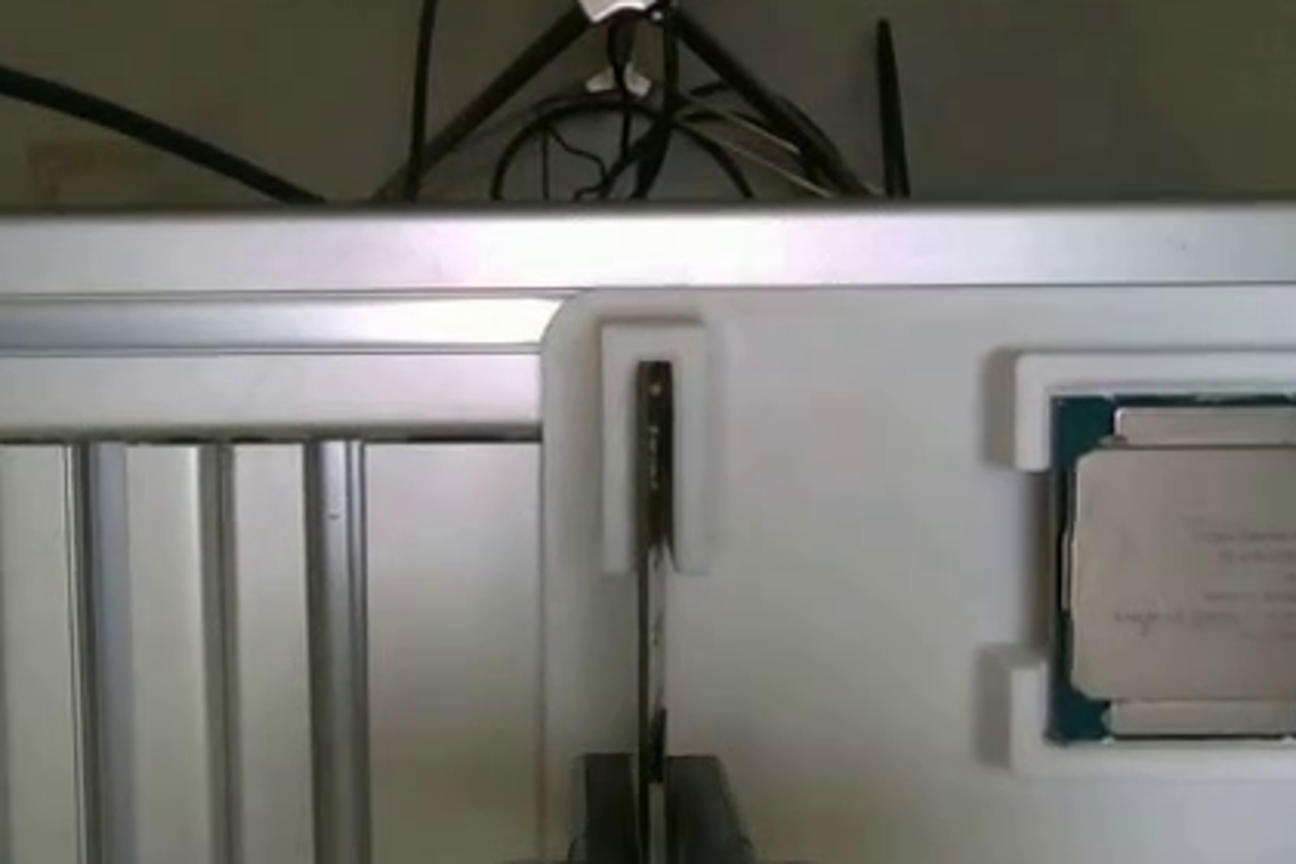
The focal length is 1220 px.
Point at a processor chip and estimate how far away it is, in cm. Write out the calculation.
Pixel: (1204, 516)
Endpoints: (1206, 399), (1206, 735)
Size in the image = 735 - 399 = 336 px
True size ≈ 5.1 cm
Distance from the camera = focal length · true size / size in the image = 1220 · 5.1 / 336 = 18.5 cm
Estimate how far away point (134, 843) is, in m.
0.20
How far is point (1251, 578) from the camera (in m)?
0.18
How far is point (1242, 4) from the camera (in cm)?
102.5
